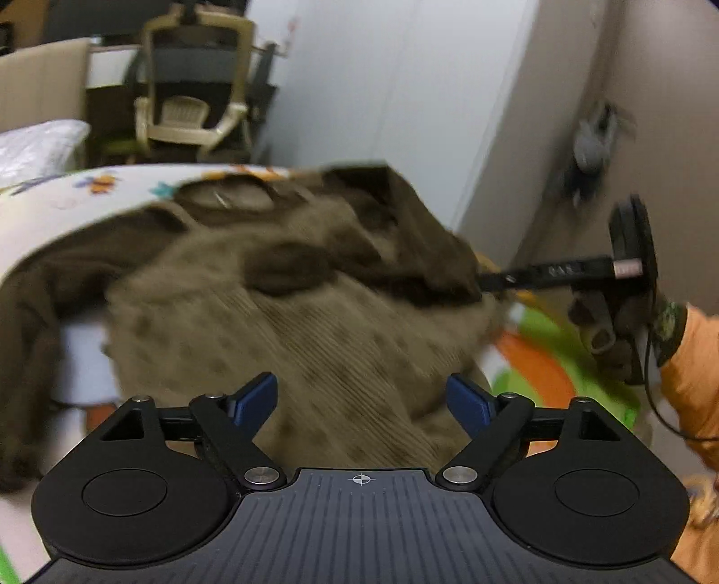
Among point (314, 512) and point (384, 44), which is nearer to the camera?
point (314, 512)

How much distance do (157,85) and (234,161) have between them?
45.9cm

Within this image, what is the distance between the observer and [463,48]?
63.9 centimetres

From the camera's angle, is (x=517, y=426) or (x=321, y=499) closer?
(x=321, y=499)

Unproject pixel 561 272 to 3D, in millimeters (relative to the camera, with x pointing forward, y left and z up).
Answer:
(259, -177, 24)

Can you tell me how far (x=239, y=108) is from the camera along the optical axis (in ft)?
3.08

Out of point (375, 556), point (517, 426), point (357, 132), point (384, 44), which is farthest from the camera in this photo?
point (357, 132)

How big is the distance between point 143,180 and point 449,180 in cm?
68.7

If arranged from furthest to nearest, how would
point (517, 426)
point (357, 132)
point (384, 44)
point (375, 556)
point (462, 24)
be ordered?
1. point (357, 132)
2. point (384, 44)
3. point (462, 24)
4. point (517, 426)
5. point (375, 556)

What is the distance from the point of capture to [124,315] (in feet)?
0.57

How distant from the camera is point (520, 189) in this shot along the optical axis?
93.5 cm

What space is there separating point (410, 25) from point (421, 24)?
0.04 metres

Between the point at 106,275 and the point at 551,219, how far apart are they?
128.5 centimetres

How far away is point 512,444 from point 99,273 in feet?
0.86

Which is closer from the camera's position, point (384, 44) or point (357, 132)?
point (384, 44)

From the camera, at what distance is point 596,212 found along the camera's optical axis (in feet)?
3.07

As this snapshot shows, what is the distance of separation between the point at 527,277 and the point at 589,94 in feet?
3.67

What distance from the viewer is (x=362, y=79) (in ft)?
3.00

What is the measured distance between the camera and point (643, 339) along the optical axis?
22.5cm

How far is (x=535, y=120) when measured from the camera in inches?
29.81

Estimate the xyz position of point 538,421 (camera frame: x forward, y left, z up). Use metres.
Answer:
(0.083, -0.052, -0.035)

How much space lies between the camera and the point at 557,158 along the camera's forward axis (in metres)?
0.97

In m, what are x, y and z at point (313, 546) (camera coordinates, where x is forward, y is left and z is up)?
(0.043, 0.007, -0.040)
